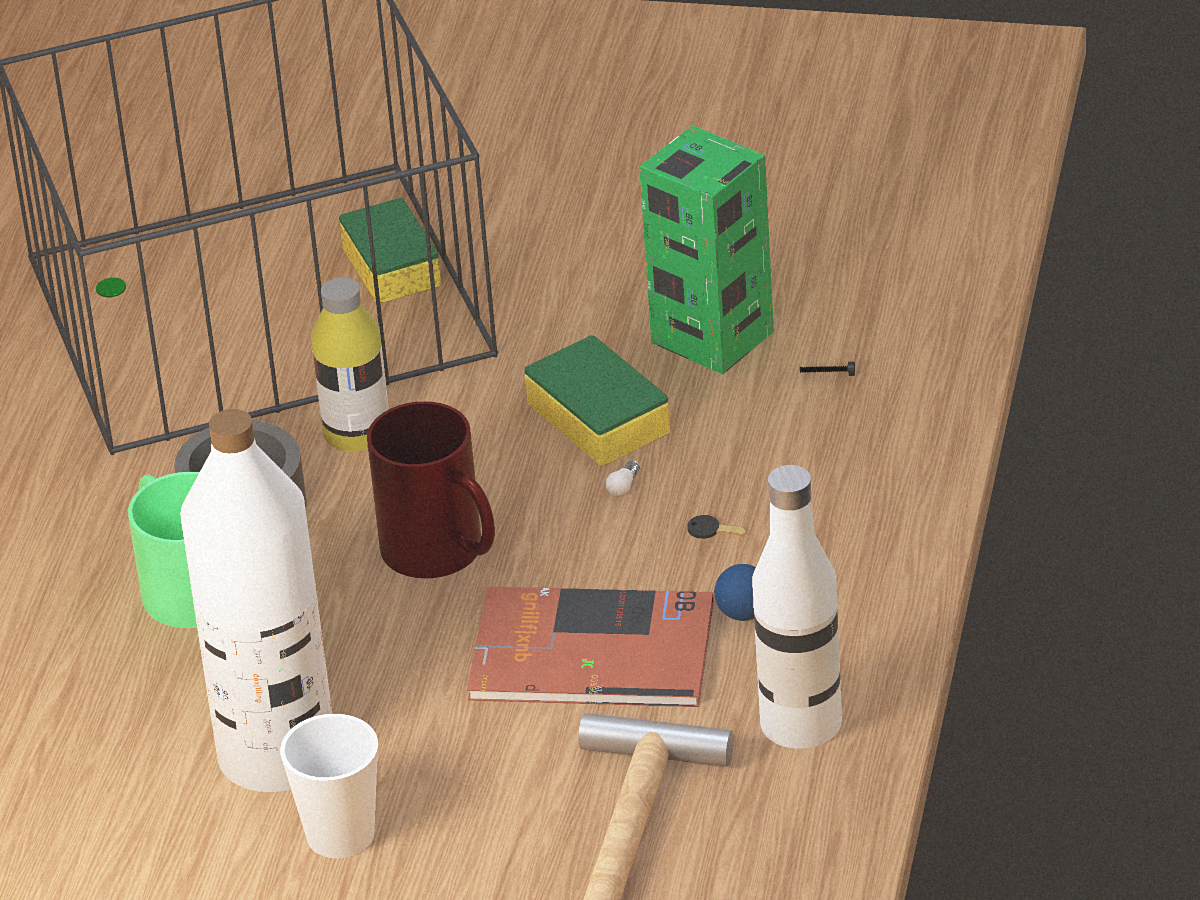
### distance camera the sponge at [597, 400]
In centimeters, please.
380

### Quick one: depth of the bottle at [253, 604], in centimeters?
341

### Guess how far pixel [698, 657] is from the lens. In centimeters, please.
360

### please estimate depth for the coin at [110, 287]
In centimeters, please.
401

### how far is it pixel [276, 575] to the sponge at [597, 400]
In centimeters, please.
47

### the depth at the box at [707, 248], in centimeters?
380

